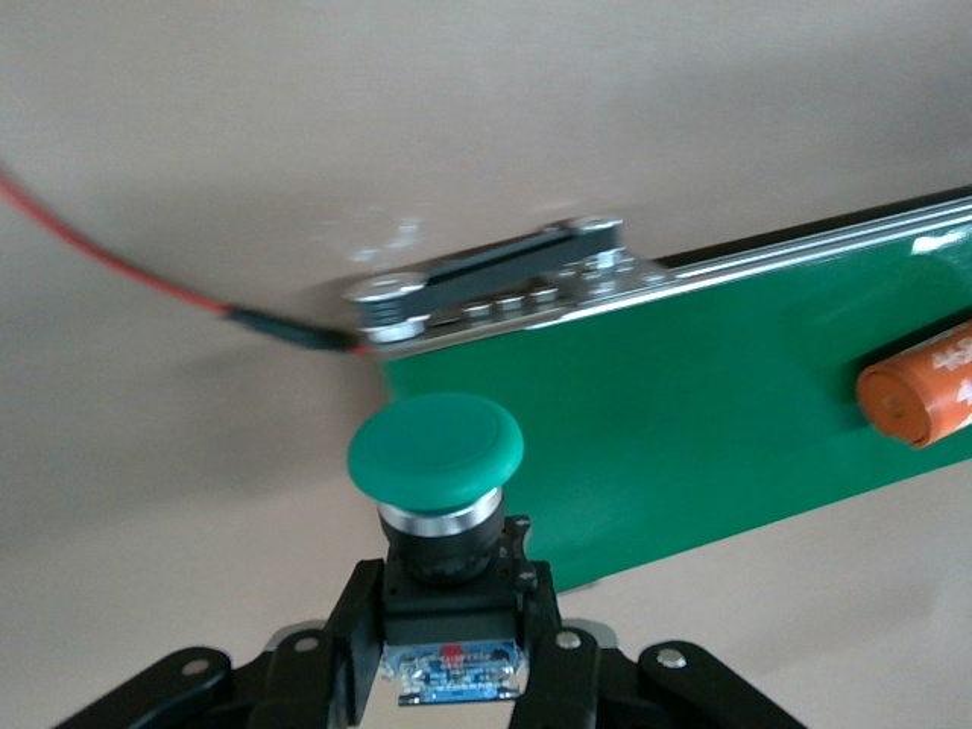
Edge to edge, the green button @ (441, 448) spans four centimetres.
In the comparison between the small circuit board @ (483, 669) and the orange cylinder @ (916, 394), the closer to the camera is the small circuit board.
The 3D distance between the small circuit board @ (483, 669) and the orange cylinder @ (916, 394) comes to twenty-four centimetres.
